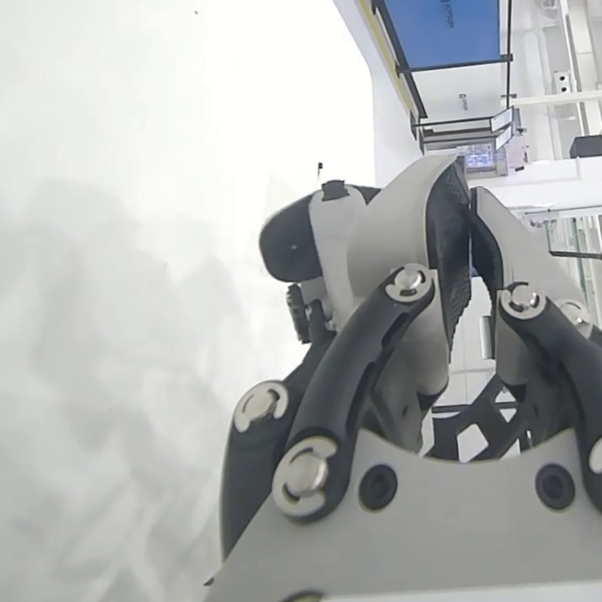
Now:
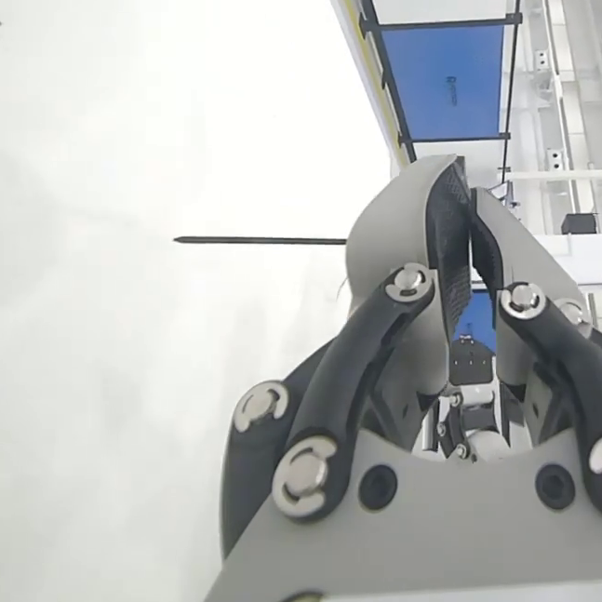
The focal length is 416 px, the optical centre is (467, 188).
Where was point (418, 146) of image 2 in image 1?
[417, 75]
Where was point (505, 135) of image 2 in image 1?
[507, 57]
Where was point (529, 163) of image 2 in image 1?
[535, 87]
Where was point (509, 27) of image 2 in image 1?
out of view
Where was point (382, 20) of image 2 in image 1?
out of view
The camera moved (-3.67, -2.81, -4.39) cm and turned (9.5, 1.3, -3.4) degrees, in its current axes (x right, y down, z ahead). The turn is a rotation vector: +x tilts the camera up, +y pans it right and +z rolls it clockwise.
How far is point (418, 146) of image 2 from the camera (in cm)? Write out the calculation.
In image 1: (417, 75)
Lens distortion: small
Without the rotation = (417, 75) rotated by (-9.5, -1.3, 3.4) degrees = (414, 143)
Parallax in x = 414 − 418 = -4 px, too small to triangulate
Estimated depth ≈ 381.7 cm
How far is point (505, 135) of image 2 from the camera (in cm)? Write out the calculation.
In image 1: (507, 57)
Lens distortion: small
Without the rotation = (507, 57) rotated by (-9.5, -1.3, 3.4) degrees = (502, 132)
Parallax in x = 502 − 505 = -3 px, too small to triangulate
Estimated depth ≈ 375.1 cm
